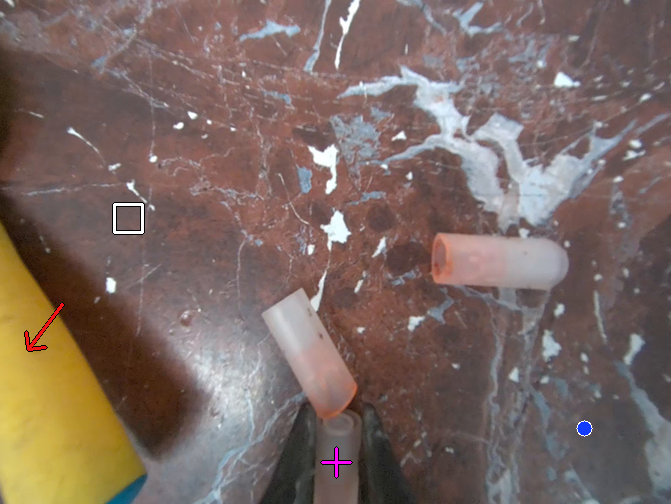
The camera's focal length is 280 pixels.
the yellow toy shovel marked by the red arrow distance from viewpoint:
7.7 centimetres
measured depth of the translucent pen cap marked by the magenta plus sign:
8.9 centimetres
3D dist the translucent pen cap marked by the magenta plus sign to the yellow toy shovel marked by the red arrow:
9.4 centimetres
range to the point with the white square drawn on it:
10.2 centimetres
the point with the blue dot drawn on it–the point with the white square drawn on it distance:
17.3 centimetres
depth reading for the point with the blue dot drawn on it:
9.6 centimetres
